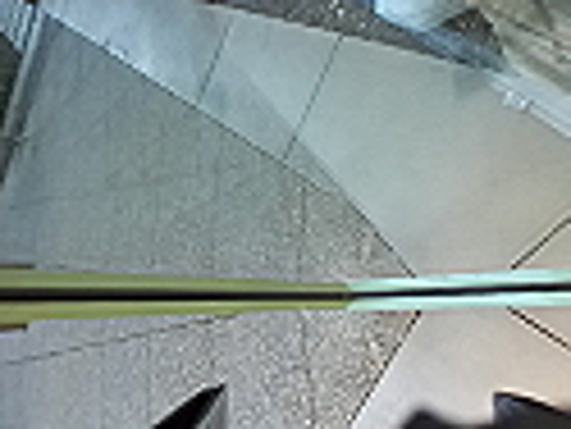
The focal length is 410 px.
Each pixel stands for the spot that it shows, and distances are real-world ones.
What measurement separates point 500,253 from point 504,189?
21.1 centimetres

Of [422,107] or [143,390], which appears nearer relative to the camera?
[422,107]

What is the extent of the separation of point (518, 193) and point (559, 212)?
11.0 cm

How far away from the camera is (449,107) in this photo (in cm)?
96.4

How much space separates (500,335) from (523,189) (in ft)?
1.310

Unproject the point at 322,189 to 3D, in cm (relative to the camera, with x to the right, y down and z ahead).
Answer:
(10.1, -6.9, 112.2)

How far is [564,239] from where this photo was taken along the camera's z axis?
1008 millimetres

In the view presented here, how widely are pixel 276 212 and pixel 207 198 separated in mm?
295

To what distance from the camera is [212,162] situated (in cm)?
140.4

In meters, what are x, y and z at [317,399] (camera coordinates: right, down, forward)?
(0.082, 0.470, 1.042)

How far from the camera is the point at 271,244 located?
118.3cm

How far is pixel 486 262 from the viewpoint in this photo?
3.674 feet

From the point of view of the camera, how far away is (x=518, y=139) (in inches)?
34.39

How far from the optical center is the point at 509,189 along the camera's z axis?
1009 millimetres

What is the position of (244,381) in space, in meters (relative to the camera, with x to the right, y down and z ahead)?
(-0.115, 0.472, 1.174)

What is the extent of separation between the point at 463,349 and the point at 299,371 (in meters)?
0.479

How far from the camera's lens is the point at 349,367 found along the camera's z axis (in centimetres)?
99.9

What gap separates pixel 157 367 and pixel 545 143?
1312mm

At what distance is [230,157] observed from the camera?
1.359 metres

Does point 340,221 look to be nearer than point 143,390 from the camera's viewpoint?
Yes
